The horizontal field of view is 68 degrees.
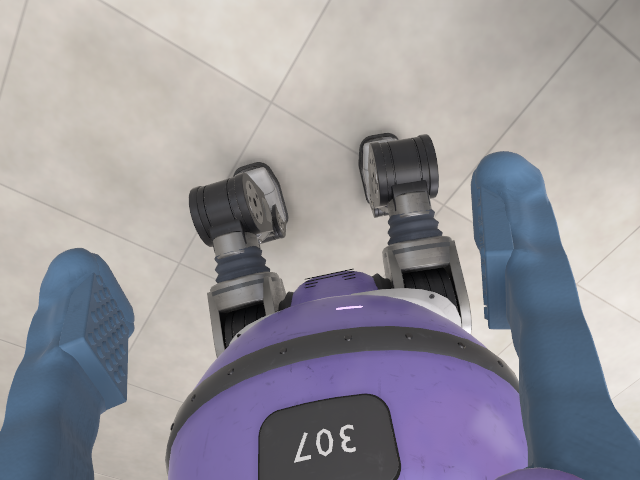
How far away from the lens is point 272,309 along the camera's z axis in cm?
84.3

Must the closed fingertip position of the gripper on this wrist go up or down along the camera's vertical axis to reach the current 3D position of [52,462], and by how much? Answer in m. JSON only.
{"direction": "down", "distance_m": 0.037}

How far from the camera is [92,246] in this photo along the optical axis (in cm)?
133.8

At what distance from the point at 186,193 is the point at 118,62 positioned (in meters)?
0.351

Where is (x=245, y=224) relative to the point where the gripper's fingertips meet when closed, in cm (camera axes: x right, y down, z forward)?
(-13.3, -3.0, 76.3)

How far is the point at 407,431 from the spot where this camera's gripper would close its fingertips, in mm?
313

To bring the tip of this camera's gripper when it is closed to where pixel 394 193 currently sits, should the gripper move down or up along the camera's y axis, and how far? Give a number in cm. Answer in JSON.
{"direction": "up", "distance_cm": 8.6}

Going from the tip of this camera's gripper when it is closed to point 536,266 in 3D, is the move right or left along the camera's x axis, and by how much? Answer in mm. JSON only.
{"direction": "right", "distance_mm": 49}

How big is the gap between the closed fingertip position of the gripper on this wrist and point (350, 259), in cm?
127.4

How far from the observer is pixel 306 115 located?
117.0 cm

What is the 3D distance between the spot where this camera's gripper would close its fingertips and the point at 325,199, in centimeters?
116.5

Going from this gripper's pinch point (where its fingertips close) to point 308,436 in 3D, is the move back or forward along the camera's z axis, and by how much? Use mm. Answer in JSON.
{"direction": "forward", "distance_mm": 260}

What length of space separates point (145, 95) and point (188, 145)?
151 millimetres

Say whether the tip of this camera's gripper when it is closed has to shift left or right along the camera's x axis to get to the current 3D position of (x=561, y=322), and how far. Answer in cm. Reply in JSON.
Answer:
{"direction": "right", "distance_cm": 4.8}

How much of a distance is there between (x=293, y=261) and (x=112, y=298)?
4.161 feet

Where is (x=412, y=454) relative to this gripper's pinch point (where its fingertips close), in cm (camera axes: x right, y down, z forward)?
(8.2, 17.1, 24.4)

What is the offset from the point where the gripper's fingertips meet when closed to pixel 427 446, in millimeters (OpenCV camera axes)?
(96, 168, 251)

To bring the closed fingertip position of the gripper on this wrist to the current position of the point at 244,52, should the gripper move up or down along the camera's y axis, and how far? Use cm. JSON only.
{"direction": "up", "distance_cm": 43.1}

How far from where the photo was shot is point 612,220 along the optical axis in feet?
4.515

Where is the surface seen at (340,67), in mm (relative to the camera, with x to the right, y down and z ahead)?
(48, -406, 1114)
